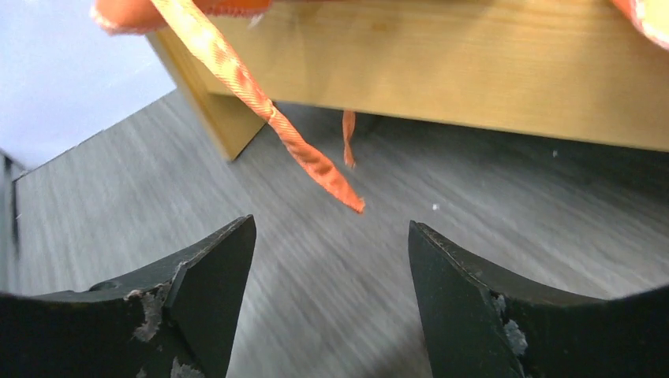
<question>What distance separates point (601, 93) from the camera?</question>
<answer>Close to 10.5cm.</answer>
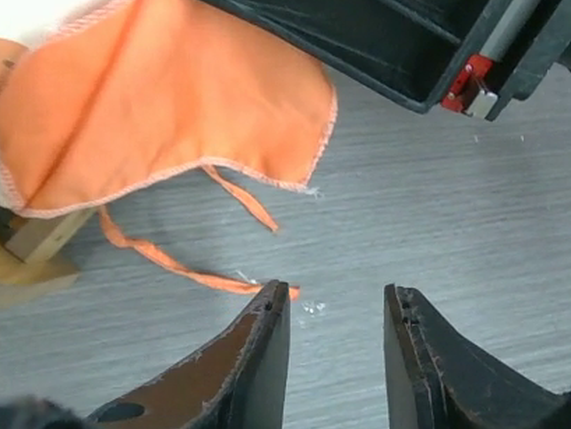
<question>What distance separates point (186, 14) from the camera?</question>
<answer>Close to 18.0cm.</answer>
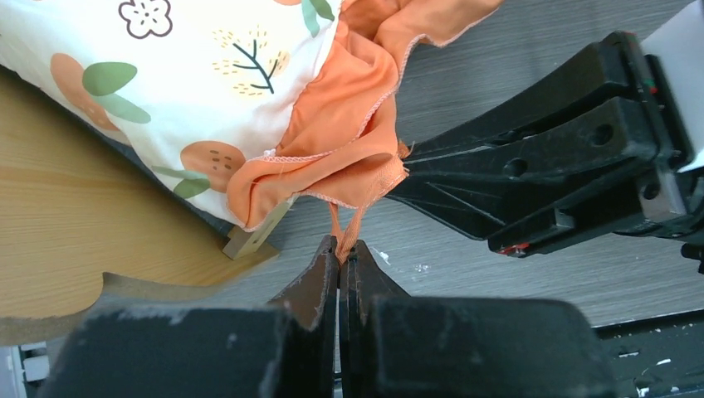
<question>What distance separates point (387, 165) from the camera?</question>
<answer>Close to 16.8cm.</answer>
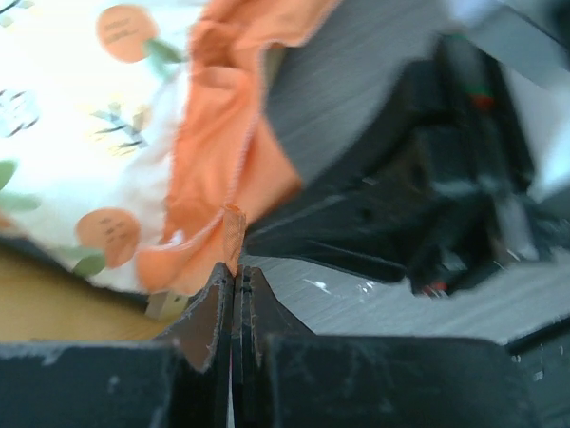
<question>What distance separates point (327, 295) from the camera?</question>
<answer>Close to 33.9cm.</answer>
